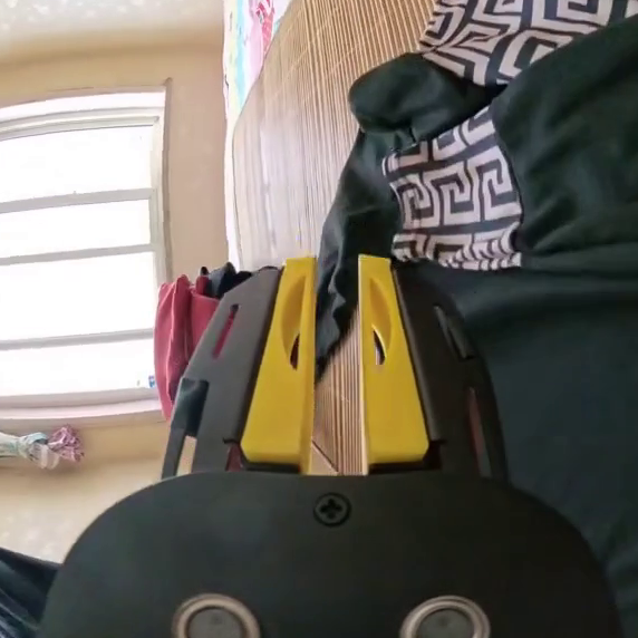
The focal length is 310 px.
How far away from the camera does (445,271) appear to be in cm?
21.8

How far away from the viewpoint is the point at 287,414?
0.234ft

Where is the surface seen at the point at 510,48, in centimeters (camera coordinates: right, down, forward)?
(11.8, -16.0, 11.9)

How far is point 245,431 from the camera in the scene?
6.8 centimetres

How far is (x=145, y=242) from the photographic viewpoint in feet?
4.814

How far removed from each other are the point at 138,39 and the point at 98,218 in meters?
0.933

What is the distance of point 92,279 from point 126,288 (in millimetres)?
201

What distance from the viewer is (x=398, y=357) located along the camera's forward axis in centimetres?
8.2

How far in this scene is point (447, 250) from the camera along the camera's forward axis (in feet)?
0.691

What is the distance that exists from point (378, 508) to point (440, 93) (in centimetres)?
23.6

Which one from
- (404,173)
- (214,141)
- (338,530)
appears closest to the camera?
(338,530)

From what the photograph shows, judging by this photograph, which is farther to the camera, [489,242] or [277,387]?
[489,242]

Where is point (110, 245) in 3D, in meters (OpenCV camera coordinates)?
(-1.101, -0.343, 1.401)

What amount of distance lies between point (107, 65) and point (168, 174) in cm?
72.1

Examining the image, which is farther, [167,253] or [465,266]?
[167,253]

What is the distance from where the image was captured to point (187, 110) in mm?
1219

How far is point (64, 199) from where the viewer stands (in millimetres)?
1243

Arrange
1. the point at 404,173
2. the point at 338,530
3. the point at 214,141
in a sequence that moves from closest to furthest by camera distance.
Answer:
the point at 338,530 → the point at 404,173 → the point at 214,141

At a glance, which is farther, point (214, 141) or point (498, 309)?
point (214, 141)

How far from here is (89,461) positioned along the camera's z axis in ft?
4.517

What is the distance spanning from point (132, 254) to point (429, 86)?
1.670m

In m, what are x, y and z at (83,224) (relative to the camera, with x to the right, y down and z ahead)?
(-1.252, -0.442, 1.319)

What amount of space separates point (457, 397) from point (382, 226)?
0.233 m
